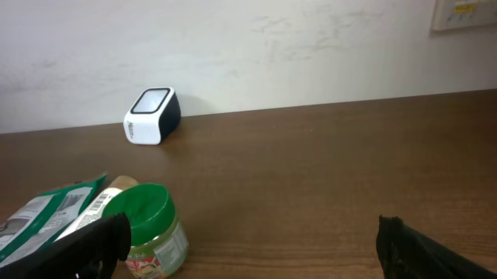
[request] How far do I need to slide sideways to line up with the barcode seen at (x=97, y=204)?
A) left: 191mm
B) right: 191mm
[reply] A) left: 191mm
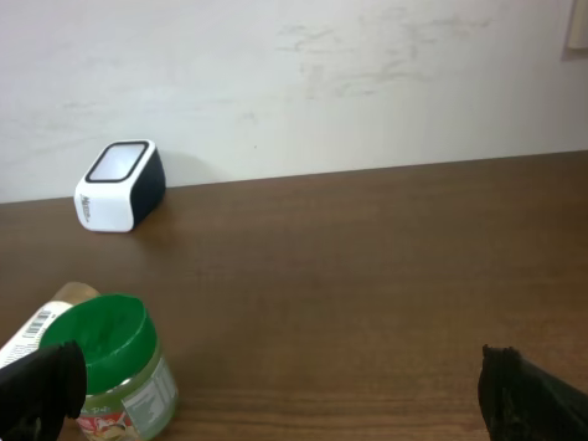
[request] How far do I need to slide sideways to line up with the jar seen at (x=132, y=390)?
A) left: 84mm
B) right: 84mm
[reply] A) left: 84mm
